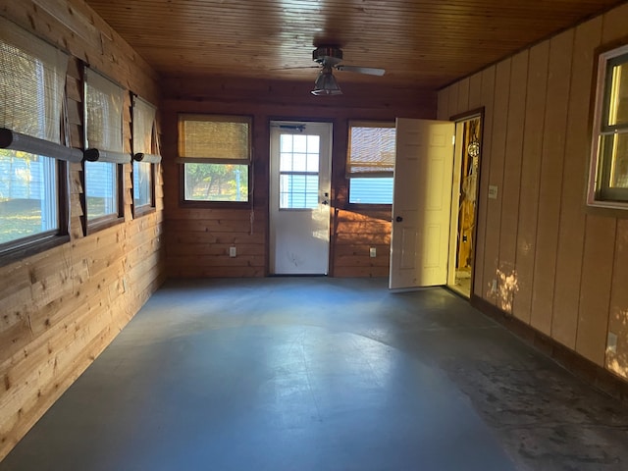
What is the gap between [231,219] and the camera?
5.77 meters

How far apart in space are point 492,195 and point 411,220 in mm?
1048

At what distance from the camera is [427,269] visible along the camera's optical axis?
5.43m

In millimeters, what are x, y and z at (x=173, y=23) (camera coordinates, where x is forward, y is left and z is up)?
(3512, 1070, 1614)

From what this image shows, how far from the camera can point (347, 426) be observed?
7.97 feet

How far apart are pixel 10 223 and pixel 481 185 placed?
4.00m

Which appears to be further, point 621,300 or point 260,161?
point 260,161

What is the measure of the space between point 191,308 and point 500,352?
9.16ft

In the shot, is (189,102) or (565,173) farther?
(189,102)

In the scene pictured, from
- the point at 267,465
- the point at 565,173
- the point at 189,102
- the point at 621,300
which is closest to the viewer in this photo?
the point at 267,465

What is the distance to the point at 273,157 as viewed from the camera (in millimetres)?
5820

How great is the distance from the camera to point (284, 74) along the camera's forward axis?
5.21m

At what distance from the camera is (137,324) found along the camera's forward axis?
398 cm

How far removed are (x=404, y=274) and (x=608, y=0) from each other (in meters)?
3.20

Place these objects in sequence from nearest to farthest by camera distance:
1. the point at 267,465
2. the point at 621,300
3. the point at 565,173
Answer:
the point at 267,465
the point at 621,300
the point at 565,173

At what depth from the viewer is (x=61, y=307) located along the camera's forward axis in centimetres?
269

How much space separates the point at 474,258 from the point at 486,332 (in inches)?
38.2

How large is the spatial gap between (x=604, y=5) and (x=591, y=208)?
1.28 metres

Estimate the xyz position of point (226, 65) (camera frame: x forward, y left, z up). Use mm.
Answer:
(4867, 925, 1793)

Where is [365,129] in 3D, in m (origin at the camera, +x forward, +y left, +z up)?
(5.88, -0.66, 1.36)

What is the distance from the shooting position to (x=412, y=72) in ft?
16.3

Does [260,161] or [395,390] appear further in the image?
[260,161]

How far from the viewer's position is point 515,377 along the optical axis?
308 centimetres
